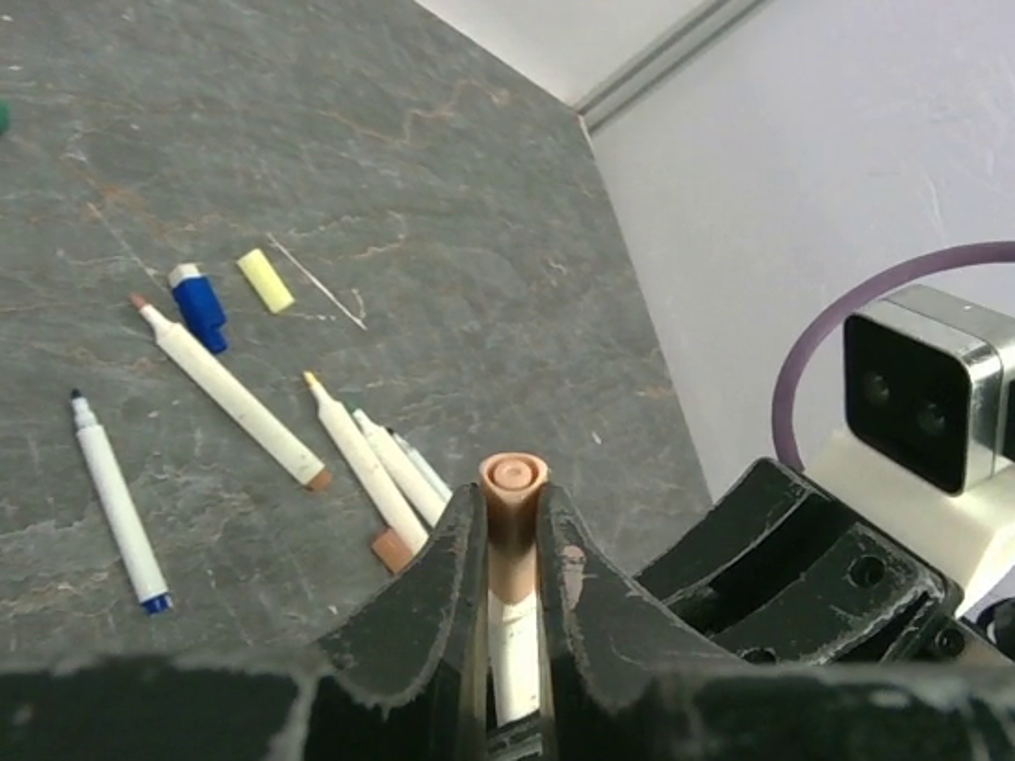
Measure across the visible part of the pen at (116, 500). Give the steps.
True size ~ 8.7 cm
Edge pixels: (74, 390), (159, 612)
Size in pixels = sqrt((159 - 74)**2 + (612 - 390)**2) = 238 px
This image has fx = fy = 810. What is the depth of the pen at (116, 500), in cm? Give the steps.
Distance from the camera = focal length * true size / size in pixels = 810 * 8.7 / 238 = 29.6 cm
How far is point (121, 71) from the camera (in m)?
0.379
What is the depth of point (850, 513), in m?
0.200
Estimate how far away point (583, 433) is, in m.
0.556
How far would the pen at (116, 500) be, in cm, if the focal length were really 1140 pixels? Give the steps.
Distance from the camera = focal length * true size / size in pixels = 1140 * 8.7 / 238 = 41.7 cm
